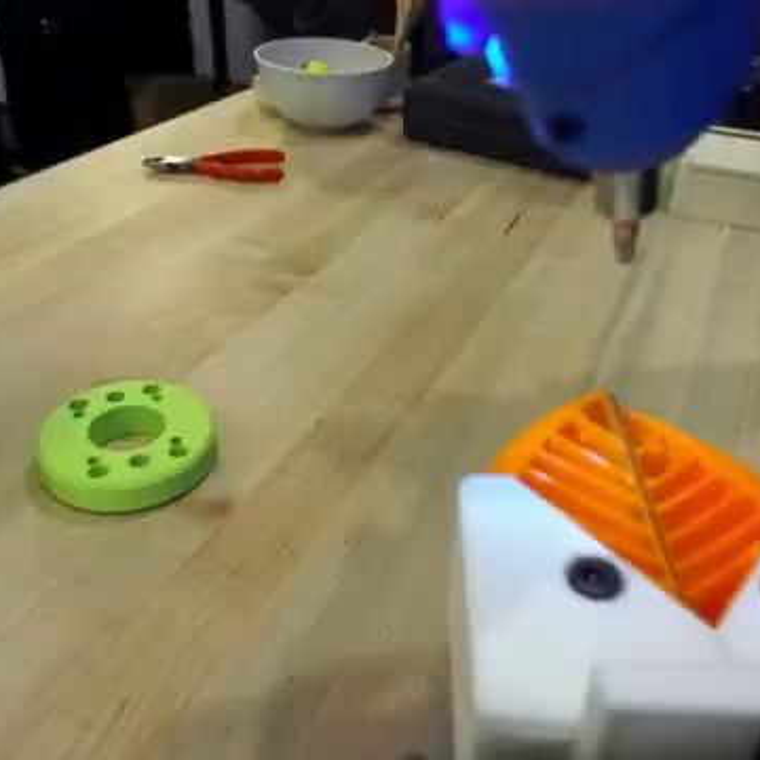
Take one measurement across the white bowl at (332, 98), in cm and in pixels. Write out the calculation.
Physical size ≈ 14.3 cm
Edges: (258, 83), (391, 83)
Apparent size = 391 - 258 = 133 px
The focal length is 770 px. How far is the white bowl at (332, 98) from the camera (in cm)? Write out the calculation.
Depth = focal length * physical size / apparent size = 770 * 14.3 / 133 = 82.8 cm
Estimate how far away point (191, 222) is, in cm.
64.6
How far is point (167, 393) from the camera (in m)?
0.42
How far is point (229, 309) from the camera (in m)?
0.54
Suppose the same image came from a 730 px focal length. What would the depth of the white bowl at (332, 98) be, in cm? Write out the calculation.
Depth = focal length * physical size / apparent size = 730 * 14.3 / 133 = 78.5 cm
